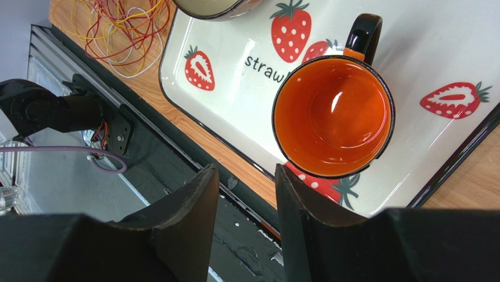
<question>For 'the gripper does not have the mug at x=334, y=116 on its ___ side' to be accurate in the camera view, which word goes in the blank, left or right?</question>
<answer>Left.</answer>
<question>Suppose the tray at x=436, y=63 and a cup placed at the exact middle of the image trade positions. Which way does the cup travel, left or right?</question>
<answer>Right.</answer>
